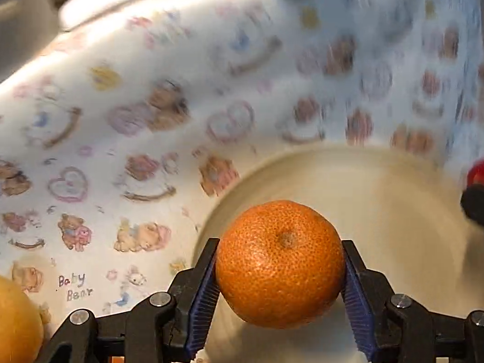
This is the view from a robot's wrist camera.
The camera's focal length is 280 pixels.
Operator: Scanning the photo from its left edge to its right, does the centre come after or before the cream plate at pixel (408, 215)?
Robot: before
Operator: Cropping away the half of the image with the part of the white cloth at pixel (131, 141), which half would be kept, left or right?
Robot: right
